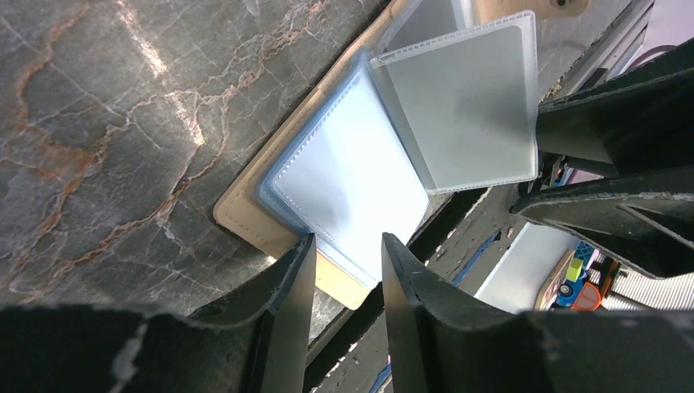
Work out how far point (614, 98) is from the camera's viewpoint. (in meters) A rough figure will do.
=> 0.14 meters.
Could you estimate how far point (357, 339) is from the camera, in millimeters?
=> 218 millimeters.
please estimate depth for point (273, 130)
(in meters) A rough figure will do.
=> 0.12 meters.
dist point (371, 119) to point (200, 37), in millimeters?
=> 70 millimeters.
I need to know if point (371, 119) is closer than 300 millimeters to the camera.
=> Yes.
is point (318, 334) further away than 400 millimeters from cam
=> No.
